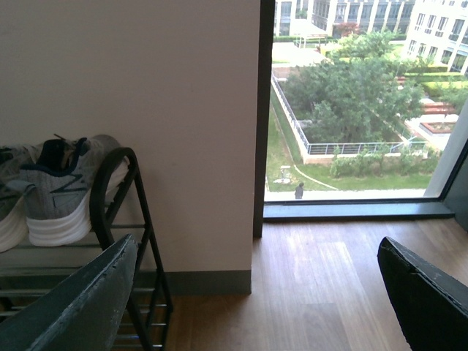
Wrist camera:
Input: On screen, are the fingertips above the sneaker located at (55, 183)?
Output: No.
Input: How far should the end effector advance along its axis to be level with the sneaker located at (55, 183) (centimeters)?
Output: 23.8cm along the approach axis.
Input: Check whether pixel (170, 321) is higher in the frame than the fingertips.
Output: No.
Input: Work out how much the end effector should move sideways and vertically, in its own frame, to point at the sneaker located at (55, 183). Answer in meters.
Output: Move 0.235m to the left and 0.118m down.
